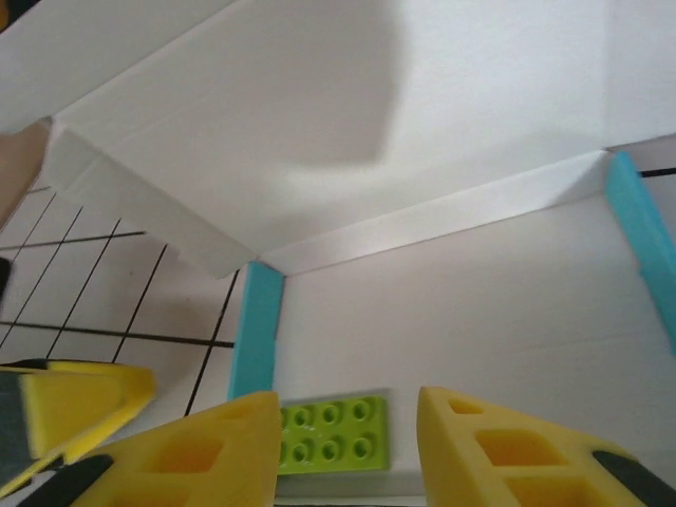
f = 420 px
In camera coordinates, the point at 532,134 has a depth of 17 cm.
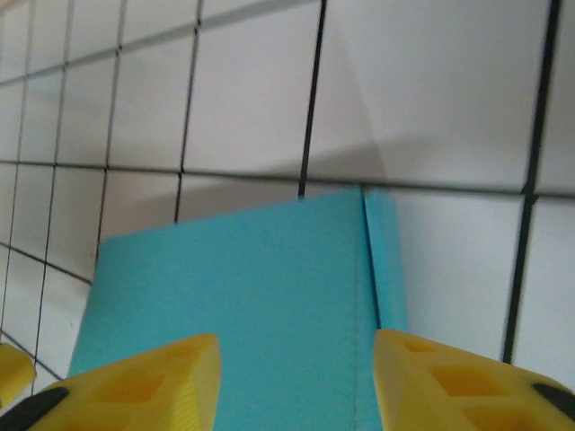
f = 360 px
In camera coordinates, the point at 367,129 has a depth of 17 cm.
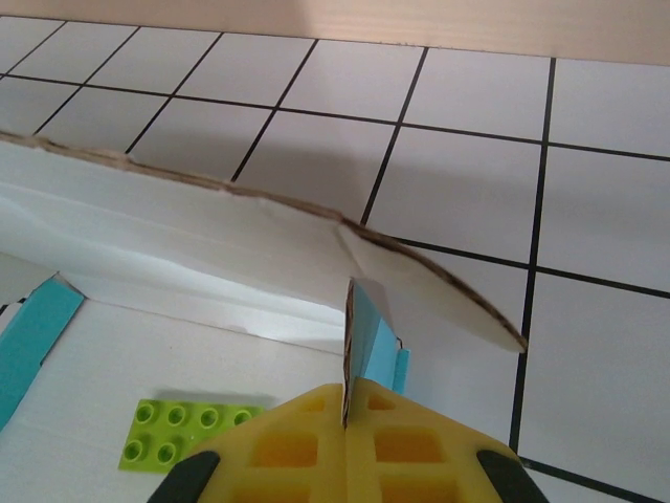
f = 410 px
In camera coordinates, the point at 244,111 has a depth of 33 cm.
